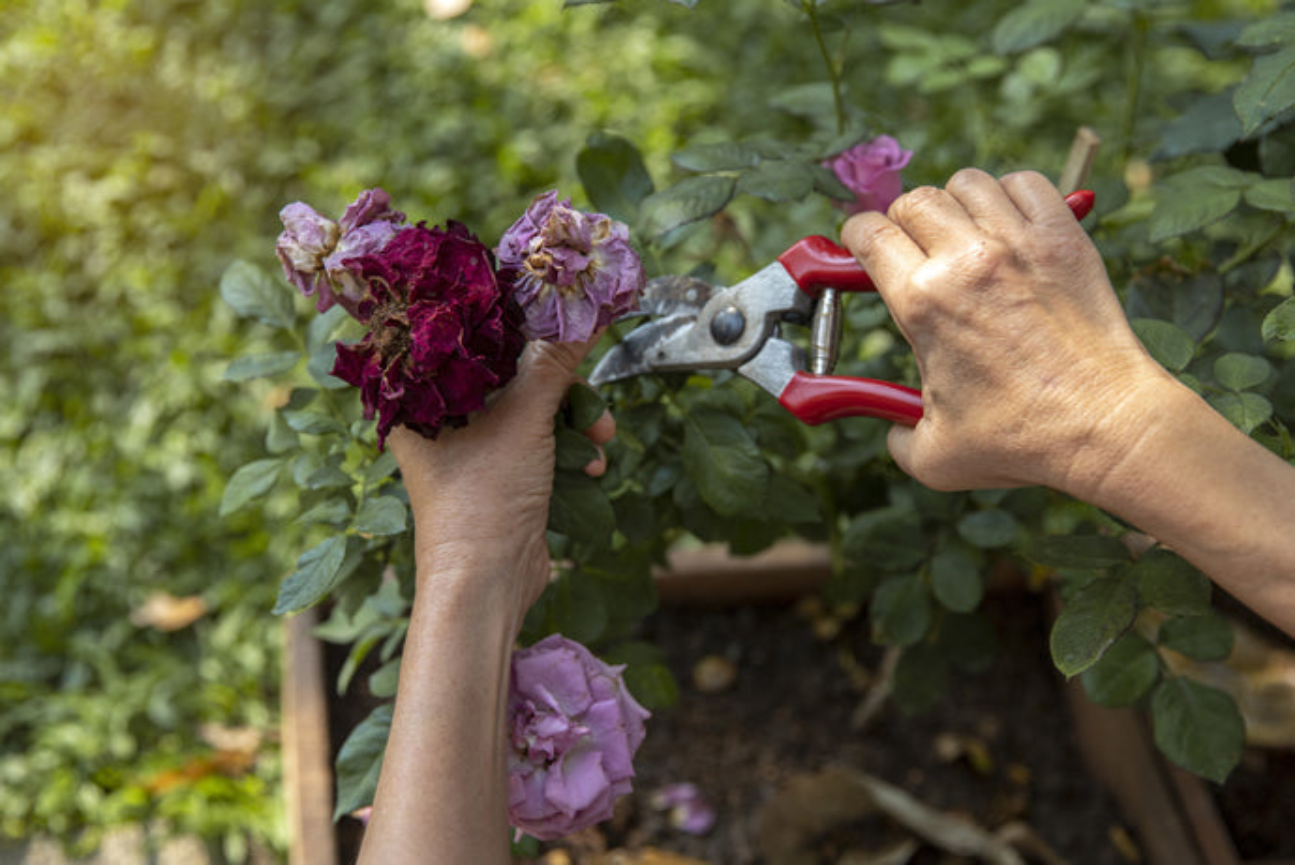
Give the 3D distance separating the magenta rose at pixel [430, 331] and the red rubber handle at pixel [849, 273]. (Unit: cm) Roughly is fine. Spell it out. Seventeen centimetres.
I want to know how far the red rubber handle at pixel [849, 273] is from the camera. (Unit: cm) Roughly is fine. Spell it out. Sixty-three centimetres.
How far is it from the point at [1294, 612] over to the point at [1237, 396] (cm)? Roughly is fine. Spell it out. Ten centimetres.
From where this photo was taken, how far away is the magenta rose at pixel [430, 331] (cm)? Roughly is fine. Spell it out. Fifty-seven centimetres.
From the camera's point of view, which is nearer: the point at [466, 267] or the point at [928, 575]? The point at [466, 267].
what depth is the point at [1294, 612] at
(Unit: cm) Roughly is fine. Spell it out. Fifty-four centimetres.
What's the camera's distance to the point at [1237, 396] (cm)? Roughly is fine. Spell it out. Sixty centimetres.
